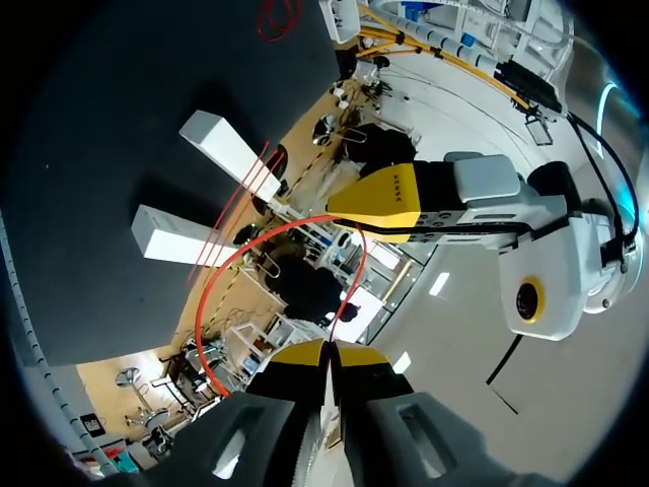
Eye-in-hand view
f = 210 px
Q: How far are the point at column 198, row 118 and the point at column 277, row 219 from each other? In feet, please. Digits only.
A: 7.0
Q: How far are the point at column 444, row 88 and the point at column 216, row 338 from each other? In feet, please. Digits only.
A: 14.2
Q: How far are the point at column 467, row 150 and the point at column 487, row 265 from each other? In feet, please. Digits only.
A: 5.7
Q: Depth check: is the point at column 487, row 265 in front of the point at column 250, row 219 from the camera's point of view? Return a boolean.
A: false
